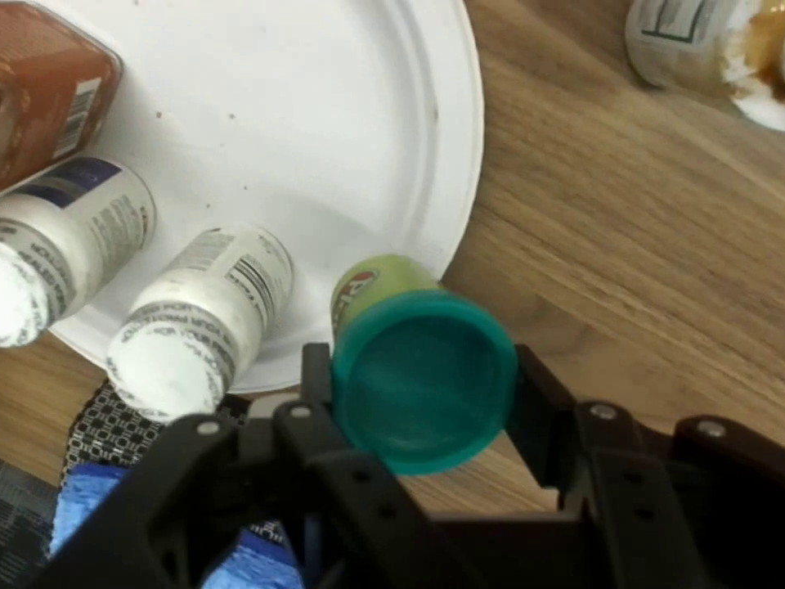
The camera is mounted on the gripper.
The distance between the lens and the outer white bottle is 0.194 m.
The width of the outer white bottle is 0.043 m.
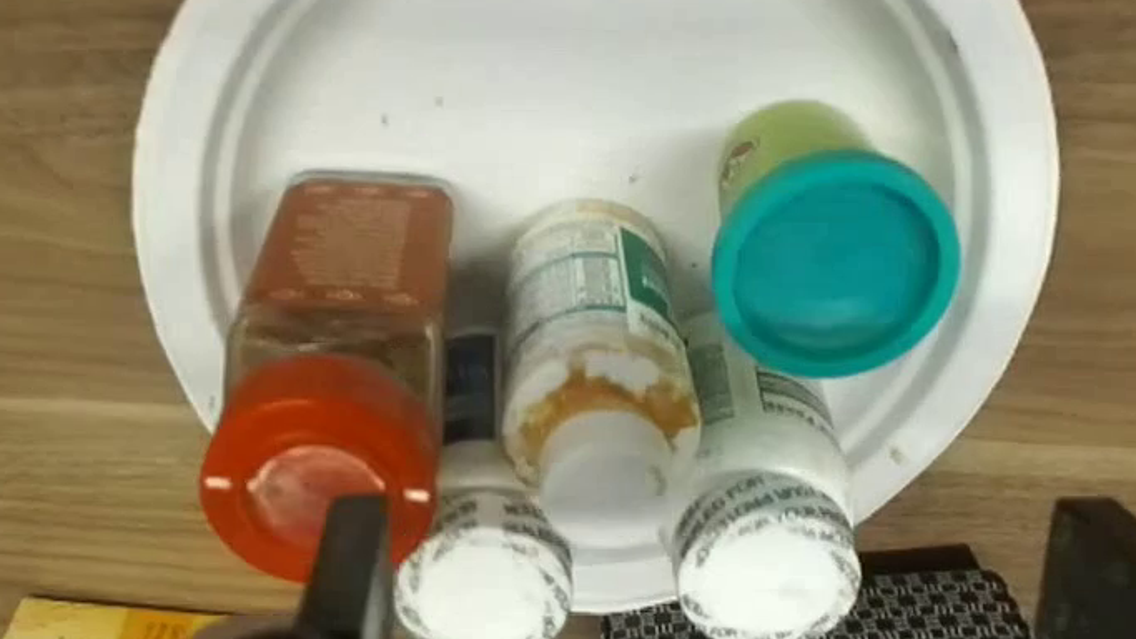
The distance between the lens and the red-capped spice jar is 0.248 m.
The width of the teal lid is 0.049 m.
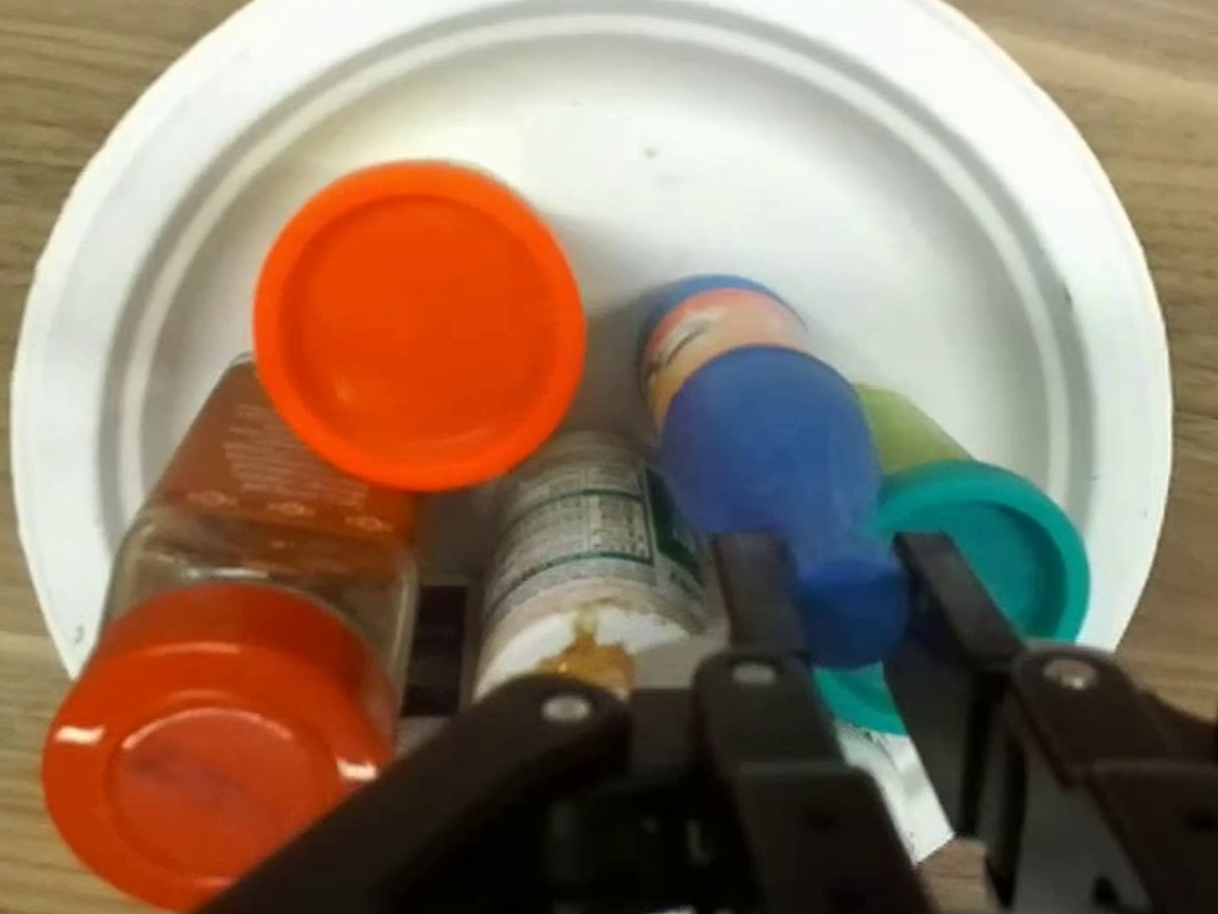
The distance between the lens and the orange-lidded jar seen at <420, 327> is 0.201 m.
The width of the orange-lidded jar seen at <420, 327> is 0.050 m.
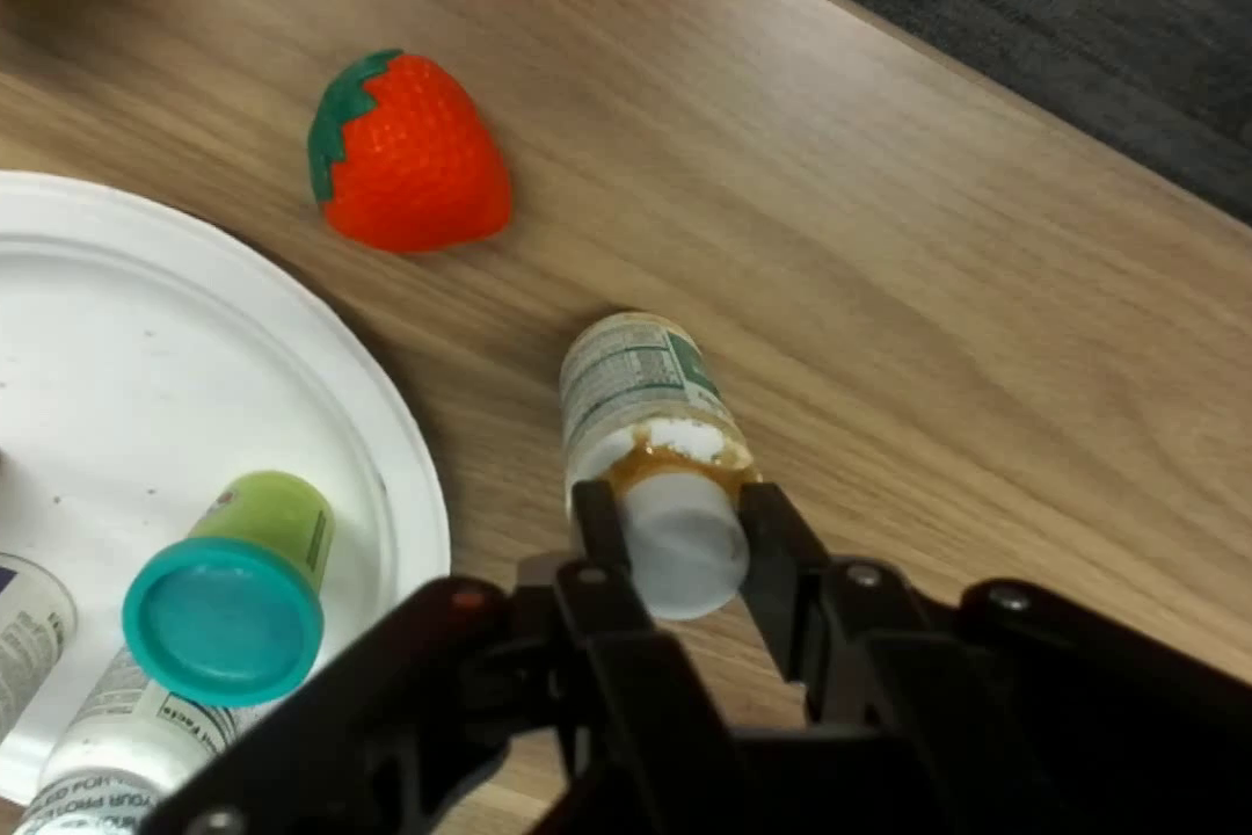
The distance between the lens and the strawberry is 0.187 m.
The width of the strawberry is 0.043 m.
